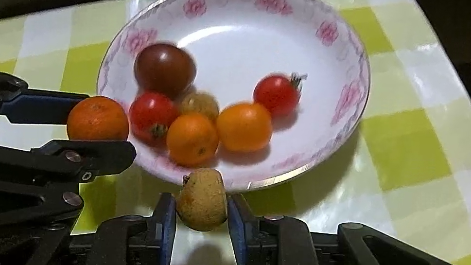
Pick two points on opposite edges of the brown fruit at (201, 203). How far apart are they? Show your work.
True span ≈ 2.6 cm
Endpoints: (201, 168), (201, 231)
Span in pixels = 231 − 168 = 63 px
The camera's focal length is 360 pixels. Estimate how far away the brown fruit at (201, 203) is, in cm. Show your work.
Depth = focal length × true span / span in pixels = 360 × 2.6 / 63 = 14.9 cm
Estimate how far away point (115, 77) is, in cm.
25.2
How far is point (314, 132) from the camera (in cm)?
21.8
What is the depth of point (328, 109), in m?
0.227
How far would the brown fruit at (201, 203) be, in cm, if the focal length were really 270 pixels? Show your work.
Depth = focal length × true span / span in pixels = 270 × 2.6 / 63 = 11.1 cm
